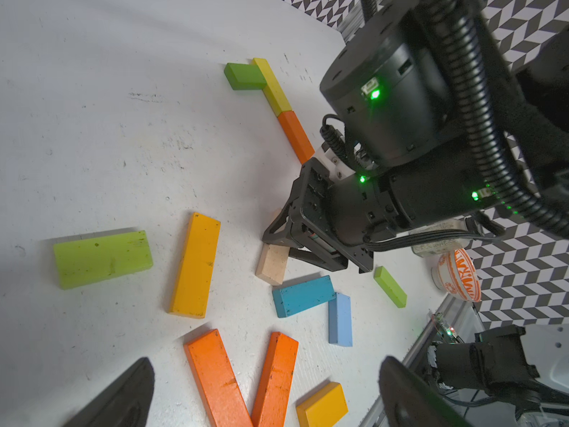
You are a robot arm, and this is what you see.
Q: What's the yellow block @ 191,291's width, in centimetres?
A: 3.0 centimetres
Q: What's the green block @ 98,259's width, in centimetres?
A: 3.1 centimetres
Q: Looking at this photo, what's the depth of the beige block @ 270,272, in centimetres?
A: 27.0 centimetres
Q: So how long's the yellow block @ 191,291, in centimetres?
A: 8.9 centimetres
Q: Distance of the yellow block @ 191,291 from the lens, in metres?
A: 0.211 metres
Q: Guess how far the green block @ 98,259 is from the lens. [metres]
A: 0.180 metres
